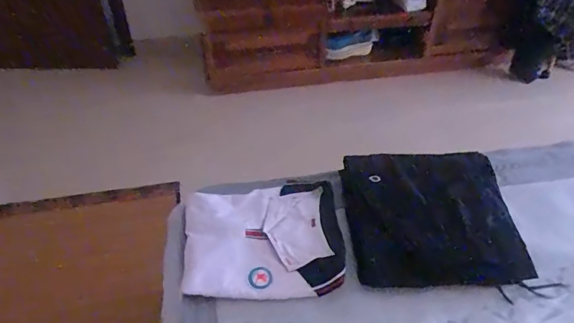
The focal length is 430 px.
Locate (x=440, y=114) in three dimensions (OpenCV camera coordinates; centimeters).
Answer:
(79.4, -24.4, 220.6)

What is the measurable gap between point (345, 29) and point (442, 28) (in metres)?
0.455

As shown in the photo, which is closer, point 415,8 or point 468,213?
point 468,213

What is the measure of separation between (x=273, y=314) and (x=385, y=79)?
1.614 m

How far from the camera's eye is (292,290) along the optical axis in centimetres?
74.0

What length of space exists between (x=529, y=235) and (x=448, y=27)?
1354 mm

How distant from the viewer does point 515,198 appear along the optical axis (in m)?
0.906

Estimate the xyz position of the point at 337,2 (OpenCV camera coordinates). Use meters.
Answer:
(0.206, -0.653, 1.754)

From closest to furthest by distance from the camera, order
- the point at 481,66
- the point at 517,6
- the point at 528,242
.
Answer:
the point at 528,242 → the point at 517,6 → the point at 481,66

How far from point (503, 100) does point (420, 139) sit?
435 mm

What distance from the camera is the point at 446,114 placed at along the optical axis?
2.199 meters

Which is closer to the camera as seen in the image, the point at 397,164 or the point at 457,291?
the point at 457,291

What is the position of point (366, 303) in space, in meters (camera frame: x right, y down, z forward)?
(0.136, 0.242, 0.726)

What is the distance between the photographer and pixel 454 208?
83.8 centimetres

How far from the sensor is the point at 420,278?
76.5cm

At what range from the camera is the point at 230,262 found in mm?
761

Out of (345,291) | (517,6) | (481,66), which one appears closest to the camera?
(345,291)

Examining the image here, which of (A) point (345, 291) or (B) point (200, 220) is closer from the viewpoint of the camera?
(A) point (345, 291)

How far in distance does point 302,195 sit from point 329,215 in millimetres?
73

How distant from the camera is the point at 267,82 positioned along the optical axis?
6.513 ft

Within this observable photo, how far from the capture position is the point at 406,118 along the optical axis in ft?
7.304

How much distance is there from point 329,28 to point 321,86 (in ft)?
1.030

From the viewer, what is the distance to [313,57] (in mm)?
1912
